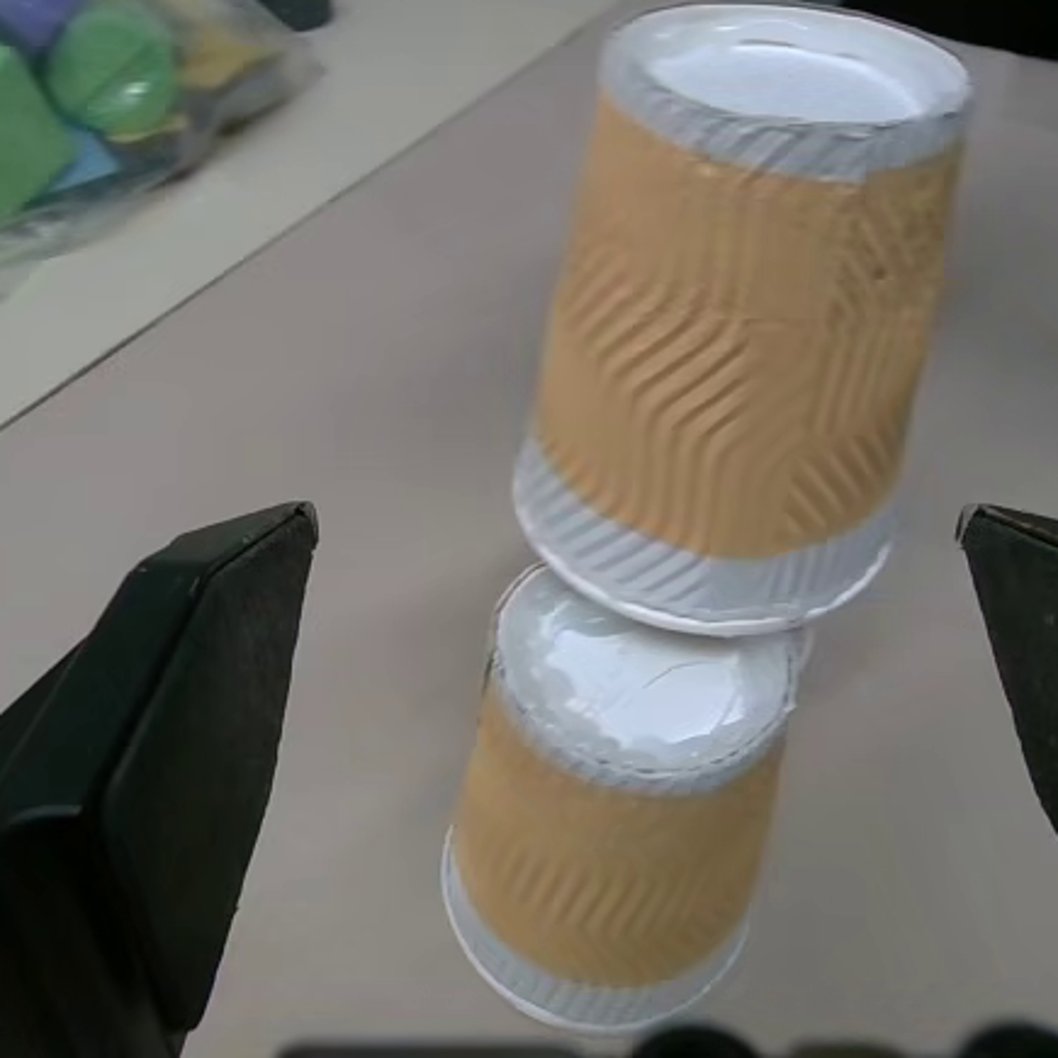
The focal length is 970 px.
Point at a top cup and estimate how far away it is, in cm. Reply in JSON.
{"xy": [740, 317], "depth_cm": 12.0}
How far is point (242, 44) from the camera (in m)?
0.471
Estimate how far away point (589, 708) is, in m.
0.149
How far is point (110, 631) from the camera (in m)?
0.071
